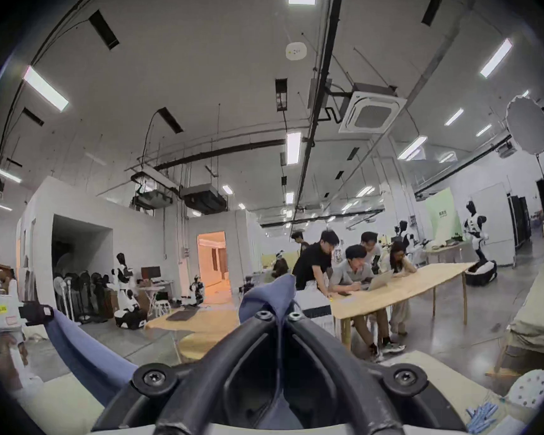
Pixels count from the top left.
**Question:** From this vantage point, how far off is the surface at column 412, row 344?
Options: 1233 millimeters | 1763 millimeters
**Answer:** 1233 millimeters

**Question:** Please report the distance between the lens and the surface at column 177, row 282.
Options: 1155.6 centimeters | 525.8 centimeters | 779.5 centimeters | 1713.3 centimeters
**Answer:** 525.8 centimeters

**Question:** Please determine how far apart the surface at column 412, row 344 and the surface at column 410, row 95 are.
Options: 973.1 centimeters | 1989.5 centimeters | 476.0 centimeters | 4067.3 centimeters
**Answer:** 476.0 centimeters

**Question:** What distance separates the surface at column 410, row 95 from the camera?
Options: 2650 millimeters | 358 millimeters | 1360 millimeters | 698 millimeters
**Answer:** 2650 millimeters

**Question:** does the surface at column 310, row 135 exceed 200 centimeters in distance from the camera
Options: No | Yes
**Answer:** Yes

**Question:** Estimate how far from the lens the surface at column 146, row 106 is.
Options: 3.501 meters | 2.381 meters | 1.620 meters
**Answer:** 3.501 meters

